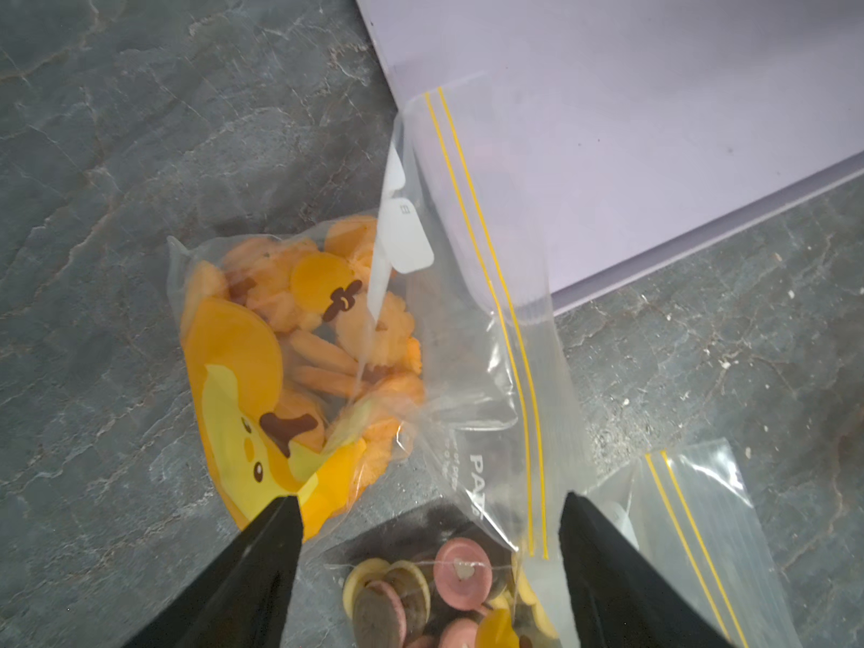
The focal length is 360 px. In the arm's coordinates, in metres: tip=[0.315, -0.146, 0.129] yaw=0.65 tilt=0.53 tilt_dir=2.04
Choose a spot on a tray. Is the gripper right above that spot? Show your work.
Tray: at (690, 140)
Going straight down, the gripper lands at: (405, 418)
Error right in the image: about 0.179 m
Error up in the image: about 0.159 m
Image right, in the arm's axes = (cos(yaw), sin(yaw)) = (cos(0.65), sin(0.65)) = (0.796, 0.605)
Image up, in the arm's axes = (-sin(yaw), cos(yaw)) = (-0.605, 0.796)
Move = error right * image right + error up * image up = 0.179 * (0.796, 0.605) + 0.159 * (-0.605, 0.796) = (0.046, 0.235) m
New position = tip + move = (0.315, -0.146) + (0.046, 0.235) = (0.361, 0.089) m
Length of the move = sqrt(0.046^2 + 0.235^2) = 0.239 m
Lined up (within 0.02 m)? 0.239 >= 0.02, so no
